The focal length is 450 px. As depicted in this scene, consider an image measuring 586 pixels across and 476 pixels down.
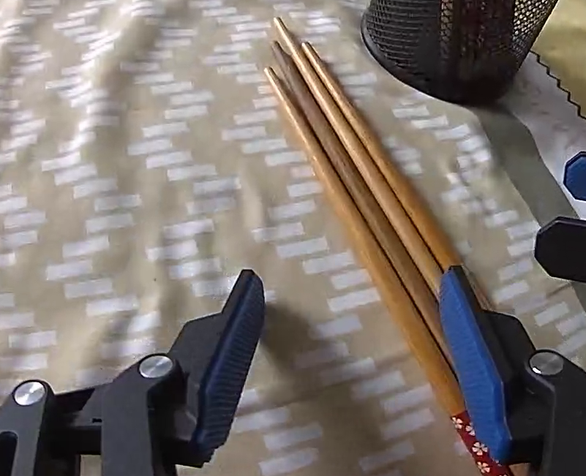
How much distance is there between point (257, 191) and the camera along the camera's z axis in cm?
15.3

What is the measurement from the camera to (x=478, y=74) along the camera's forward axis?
0.562 ft

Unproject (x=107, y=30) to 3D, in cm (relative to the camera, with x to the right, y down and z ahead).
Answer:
(-8.9, -9.1, 17.9)

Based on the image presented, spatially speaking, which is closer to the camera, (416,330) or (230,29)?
(416,330)

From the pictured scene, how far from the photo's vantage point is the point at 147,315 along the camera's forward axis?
12.9cm

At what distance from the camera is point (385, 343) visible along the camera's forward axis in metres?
0.133

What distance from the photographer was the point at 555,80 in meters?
0.203

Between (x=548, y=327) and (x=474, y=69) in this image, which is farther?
(x=474, y=69)

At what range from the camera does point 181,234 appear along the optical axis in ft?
0.466

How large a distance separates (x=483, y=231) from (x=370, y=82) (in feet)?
0.262

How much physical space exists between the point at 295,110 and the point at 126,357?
10.8cm

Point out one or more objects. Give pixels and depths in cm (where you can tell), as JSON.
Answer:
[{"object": "red flowered handle", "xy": [481, 446]}, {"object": "loose chopsticks", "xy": [347, 161], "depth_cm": 15.8}]

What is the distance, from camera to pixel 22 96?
6.24 inches

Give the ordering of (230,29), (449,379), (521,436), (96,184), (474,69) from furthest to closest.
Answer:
(230,29), (474,69), (96,184), (449,379), (521,436)

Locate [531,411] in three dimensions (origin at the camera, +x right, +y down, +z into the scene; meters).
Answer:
(0.042, 0.033, 0.070)

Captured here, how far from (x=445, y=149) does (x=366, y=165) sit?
3.9 cm

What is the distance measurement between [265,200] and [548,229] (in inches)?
3.53

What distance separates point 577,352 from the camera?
0.135 meters
